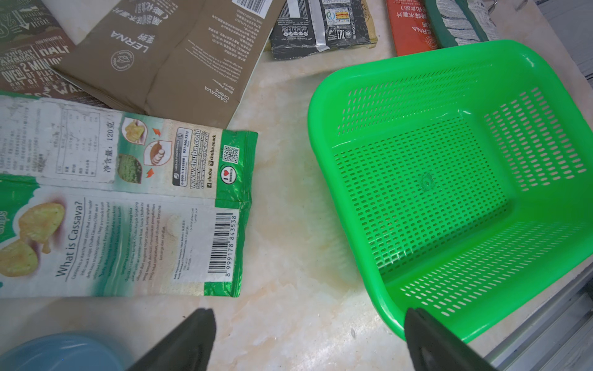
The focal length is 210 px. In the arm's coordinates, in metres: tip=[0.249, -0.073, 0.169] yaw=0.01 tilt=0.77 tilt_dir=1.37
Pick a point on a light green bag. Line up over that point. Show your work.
Light green bag: at (128, 198)
Going straight down, the gripper lands at: (276, 280)
Error right in the image ~ -0.154 m
Error up in the image ~ 0.079 m
Image right, in the arm's axes = (cos(yaw), sin(yaw)) = (cos(0.01), sin(0.01)) = (1.000, 0.010)
Image up, in the arm's axes = (-sin(yaw), cos(yaw)) = (-0.010, 1.000)
Move = error right * image right + error up * image up = -0.154 * (1.000, 0.010) + 0.079 * (-0.010, 1.000) = (-0.155, 0.077) m
Goal = tip + move = (0.249, -0.073) + (-0.155, 0.077) = (0.094, 0.004) m
Length of the move = sqrt((-0.155)**2 + 0.077**2) = 0.173 m
Lined up to begin with (within 0.02 m)? 0.173 >= 0.02, so no
